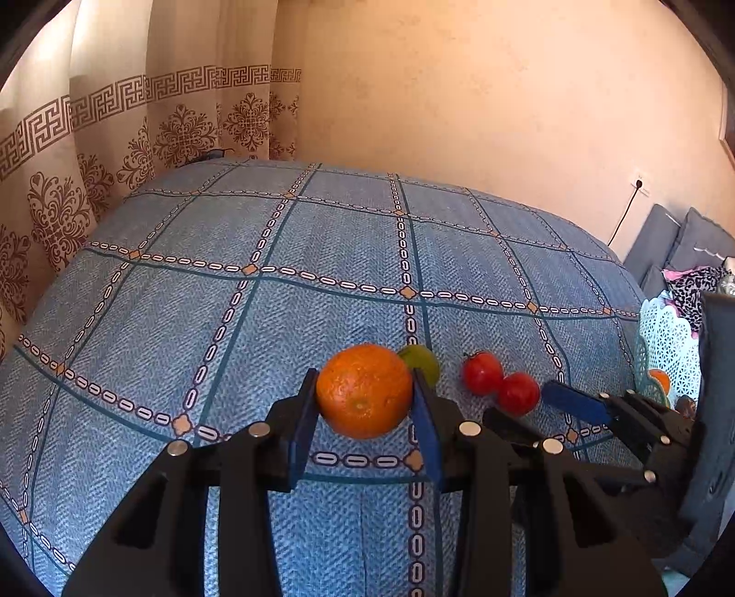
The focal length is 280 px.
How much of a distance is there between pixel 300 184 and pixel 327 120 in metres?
0.716

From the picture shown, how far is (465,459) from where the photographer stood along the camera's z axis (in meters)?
0.068

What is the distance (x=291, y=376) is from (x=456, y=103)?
1.007m

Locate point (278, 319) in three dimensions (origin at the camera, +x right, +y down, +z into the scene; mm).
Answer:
(-57, 10, 181)

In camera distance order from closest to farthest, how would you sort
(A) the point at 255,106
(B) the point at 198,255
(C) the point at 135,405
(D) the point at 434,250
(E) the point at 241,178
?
(C) the point at 135,405, (B) the point at 198,255, (D) the point at 434,250, (E) the point at 241,178, (A) the point at 255,106

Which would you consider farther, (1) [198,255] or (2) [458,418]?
(1) [198,255]

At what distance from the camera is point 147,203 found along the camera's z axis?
25.5cm

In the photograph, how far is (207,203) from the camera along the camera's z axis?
269 millimetres

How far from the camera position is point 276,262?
0.217 metres

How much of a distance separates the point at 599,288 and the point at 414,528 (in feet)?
1.128

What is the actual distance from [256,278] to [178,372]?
92mm

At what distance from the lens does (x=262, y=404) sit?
0.141 metres

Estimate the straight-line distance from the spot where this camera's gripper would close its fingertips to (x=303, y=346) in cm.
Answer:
5.6

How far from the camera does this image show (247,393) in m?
0.142

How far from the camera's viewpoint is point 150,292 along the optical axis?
0.174 meters

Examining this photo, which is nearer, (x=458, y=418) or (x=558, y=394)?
(x=458, y=418)

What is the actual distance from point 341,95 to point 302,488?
104.0cm

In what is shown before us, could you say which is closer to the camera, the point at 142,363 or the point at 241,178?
the point at 142,363

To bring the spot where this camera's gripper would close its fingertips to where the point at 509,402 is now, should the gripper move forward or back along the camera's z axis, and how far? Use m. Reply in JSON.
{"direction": "forward", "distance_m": 0.019}

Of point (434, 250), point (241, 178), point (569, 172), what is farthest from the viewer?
point (569, 172)

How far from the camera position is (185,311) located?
170mm

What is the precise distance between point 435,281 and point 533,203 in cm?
103.8

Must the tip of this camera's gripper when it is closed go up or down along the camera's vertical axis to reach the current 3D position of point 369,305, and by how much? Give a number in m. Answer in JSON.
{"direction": "up", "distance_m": 0.034}

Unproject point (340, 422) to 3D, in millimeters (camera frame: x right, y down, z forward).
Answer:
(-9, 44, 99)

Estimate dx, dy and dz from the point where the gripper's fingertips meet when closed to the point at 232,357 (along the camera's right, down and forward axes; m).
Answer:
(-0.079, -0.003, 0.023)

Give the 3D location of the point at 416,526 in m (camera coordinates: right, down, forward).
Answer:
(0.026, 0.109, 0.105)

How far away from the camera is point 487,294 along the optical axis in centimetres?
23.6
